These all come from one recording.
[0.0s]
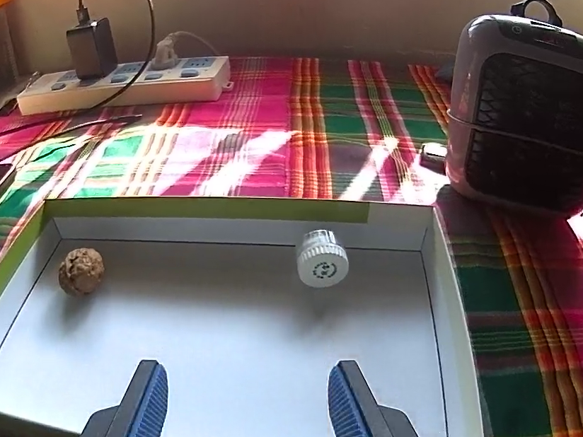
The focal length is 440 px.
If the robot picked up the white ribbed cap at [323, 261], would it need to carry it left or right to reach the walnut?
left
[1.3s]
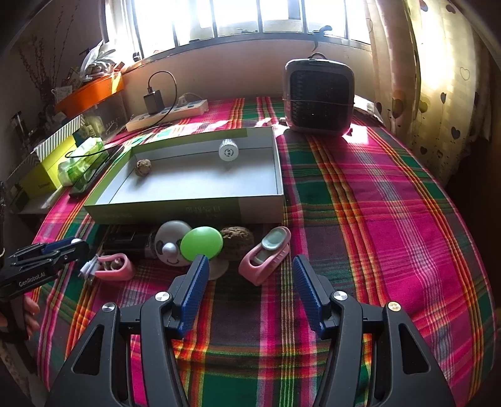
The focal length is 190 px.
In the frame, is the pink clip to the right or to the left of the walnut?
left
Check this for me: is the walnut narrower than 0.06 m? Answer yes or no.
Yes.
